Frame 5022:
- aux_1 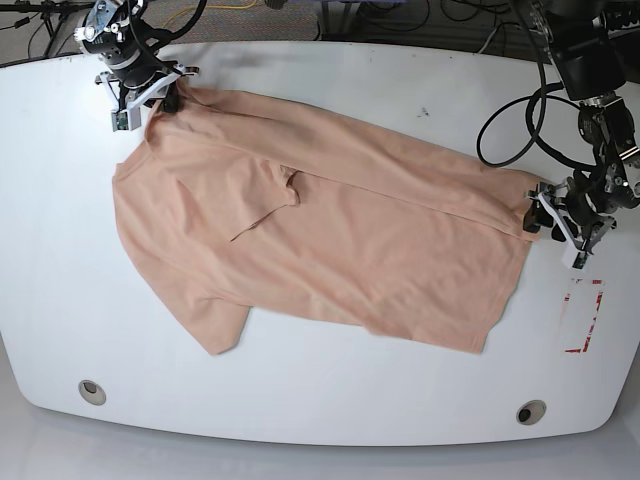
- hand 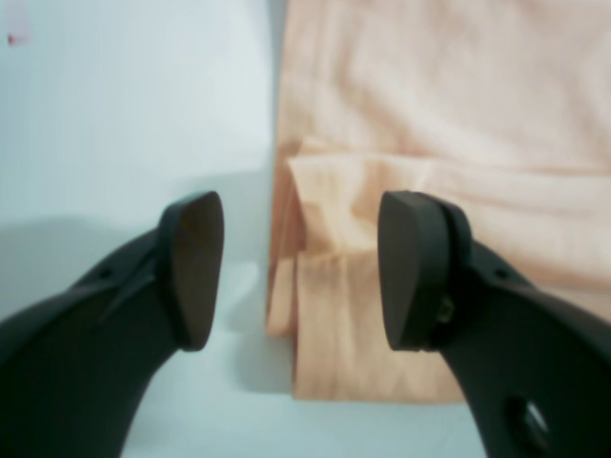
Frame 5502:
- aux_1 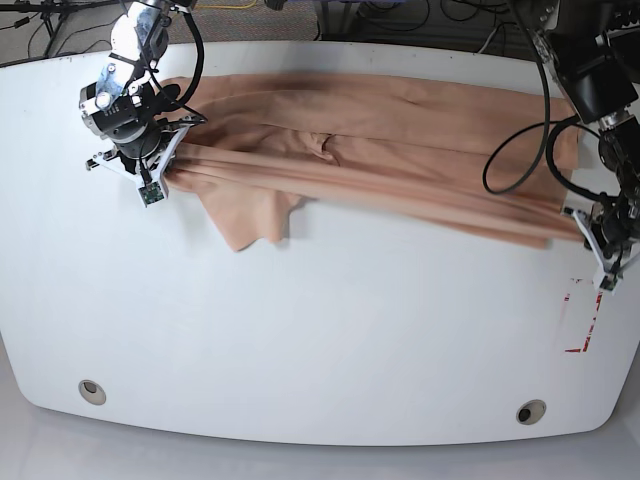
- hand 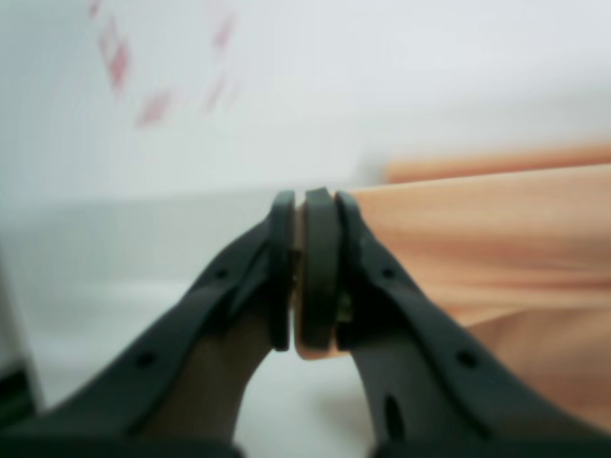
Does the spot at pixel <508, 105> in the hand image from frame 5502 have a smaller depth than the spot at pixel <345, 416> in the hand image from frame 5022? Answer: No.
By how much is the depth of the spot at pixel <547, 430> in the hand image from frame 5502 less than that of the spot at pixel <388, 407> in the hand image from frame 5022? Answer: 10.6 cm.
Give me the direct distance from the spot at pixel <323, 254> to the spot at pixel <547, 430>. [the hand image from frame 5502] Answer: 5.4 cm.
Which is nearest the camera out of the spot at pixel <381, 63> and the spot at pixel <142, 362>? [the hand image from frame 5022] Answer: The spot at pixel <142, 362>.
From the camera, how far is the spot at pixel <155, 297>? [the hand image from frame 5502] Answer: 25.5 cm.
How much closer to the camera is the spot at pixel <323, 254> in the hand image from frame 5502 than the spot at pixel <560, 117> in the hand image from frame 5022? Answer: 6.8 cm.
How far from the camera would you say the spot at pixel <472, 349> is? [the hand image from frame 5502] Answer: 6.4 cm.
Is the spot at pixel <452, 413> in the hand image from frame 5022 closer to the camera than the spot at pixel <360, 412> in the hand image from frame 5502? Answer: Yes.
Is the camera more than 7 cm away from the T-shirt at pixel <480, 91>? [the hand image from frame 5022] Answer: Yes.
